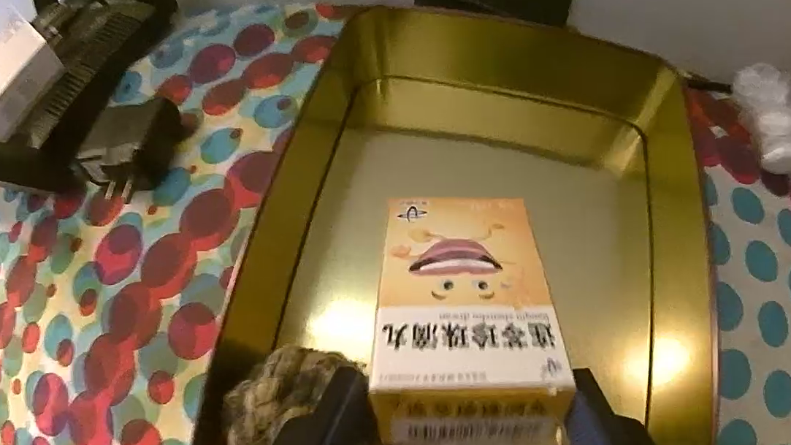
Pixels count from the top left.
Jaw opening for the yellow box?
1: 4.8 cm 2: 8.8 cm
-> 1: 4.8 cm
